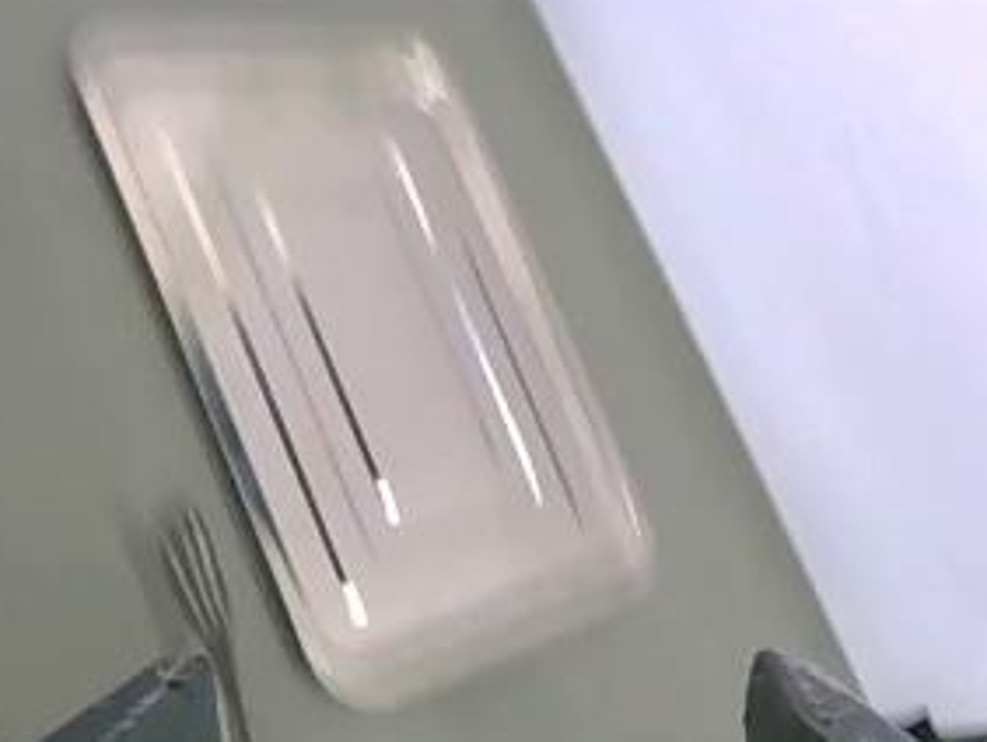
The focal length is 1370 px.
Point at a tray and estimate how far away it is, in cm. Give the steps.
Location: (425, 463)
Opposite edges: (247, 30), (502, 655)
Size in pixels = sqrt((502 - 247)^2 + (655 - 30)^2) = 675 px
True size: about 36.1 cm
Depth = focal length * true size / size in pixels = 1370 * 36.1 / 675 = 73.3 cm
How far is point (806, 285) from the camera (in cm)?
90.4
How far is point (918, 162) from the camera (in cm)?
83.6
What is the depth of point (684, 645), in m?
0.80
